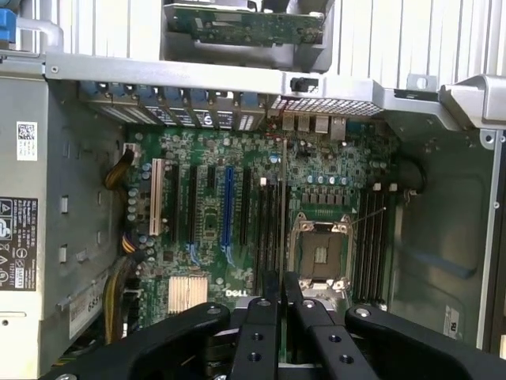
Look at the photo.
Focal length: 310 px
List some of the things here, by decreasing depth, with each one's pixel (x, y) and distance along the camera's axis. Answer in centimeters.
1. green circuit board: [222, 199]; 36.4 cm
2. blue plastic part: [228, 217]; 35.9 cm
3. blue plastic part: [190, 248]; 35.8 cm
4. green circuit board: [204, 24]; 32.0 cm
5. metal computer case: [446, 238]; 29.5 cm
6. blue plastic part: [198, 96]; 23.1 cm
7. blue plastic part: [248, 99]; 23.0 cm
8. blue plastic part: [90, 88]; 22.8 cm
9. blue plastic part: [171, 94]; 22.6 cm
10. blue plastic part: [145, 93]; 22.5 cm
11. blue plastic part: [117, 89]; 22.2 cm

